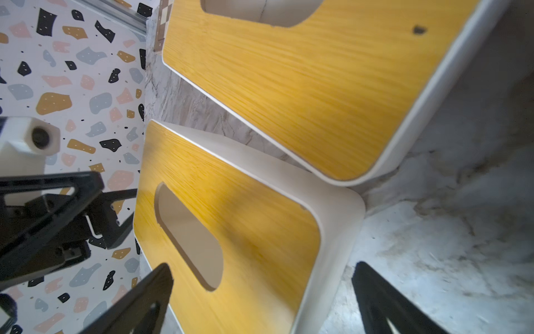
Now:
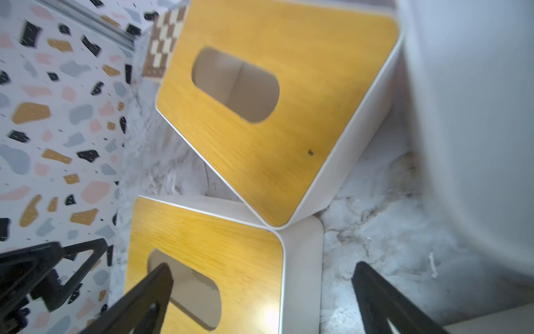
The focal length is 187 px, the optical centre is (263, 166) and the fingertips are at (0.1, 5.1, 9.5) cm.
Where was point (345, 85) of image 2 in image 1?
out of view
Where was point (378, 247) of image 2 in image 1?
[492, 219]
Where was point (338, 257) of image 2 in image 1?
[417, 238]
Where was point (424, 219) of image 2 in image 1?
out of view
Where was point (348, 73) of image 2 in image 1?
out of view
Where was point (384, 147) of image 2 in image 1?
[500, 65]
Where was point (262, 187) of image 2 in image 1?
[315, 121]
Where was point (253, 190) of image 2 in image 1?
[299, 129]
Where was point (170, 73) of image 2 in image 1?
[175, 11]
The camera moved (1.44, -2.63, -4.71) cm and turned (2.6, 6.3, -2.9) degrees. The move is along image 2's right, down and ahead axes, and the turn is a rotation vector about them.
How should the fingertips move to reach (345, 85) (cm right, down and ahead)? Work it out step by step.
Match in image 1: out of view, so can't triangulate
Depth ≈ 10.2 cm
Right of the camera ≈ 4.5 cm
Down from the camera ≈ -4.1 cm
Offset = (right, down, depth) - fingertips = (4.5, -4.1, 10.2) - (0.1, 5.1, 9.5) = (4.4, -9.2, 0.7) cm
Between the fingers? no
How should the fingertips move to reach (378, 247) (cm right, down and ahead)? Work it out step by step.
Match in image 1: (492, 219)
Lens distortion: small
Corrected for the turn = (492, 219) rotated by (-2.6, -6.3, 2.9) degrees = (446, 232)
Disparity in x = 446 - 378 = 68 px
Pixels from centre = 446 - 263 = 183 px
Depth = (focal length × move right - pixels from centre × move ahead) / disparity = (187 × 1.44 - 183 × (-4.71)) / 68 = (269.28 - (-861.93)) / 68 = 1131.21 / 68 = 16.6 cm
Right of the camera ≈ 10.2 cm
Down from the camera ≈ 6.7 cm
Offset = (right, down, depth) - fingertips = (10.2, 6.7, 16.6) - (0.1, 5.1, 9.5) = (10.1, 1.6, 7.1) cm
Between the fingers? no
